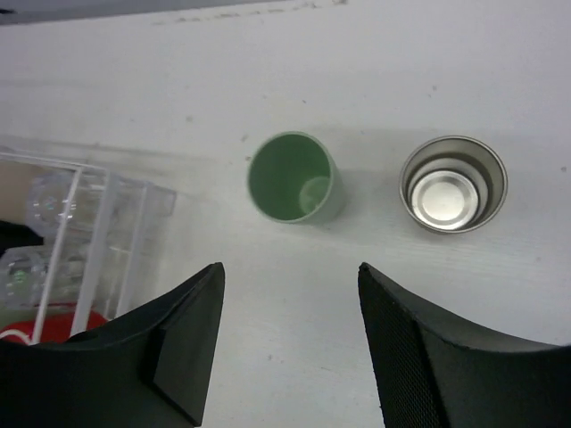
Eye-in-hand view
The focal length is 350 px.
For someone standing opposite the camera and facing it, is the green cup seen at (294, 178) to their left or right of the silver cup seen at (452, 185)?
Answer: right
Which direction, left or right, in the image should the silver cup seen at (452, 185) be carried to place it onto the green cup seen at (294, 178)?
Answer: left
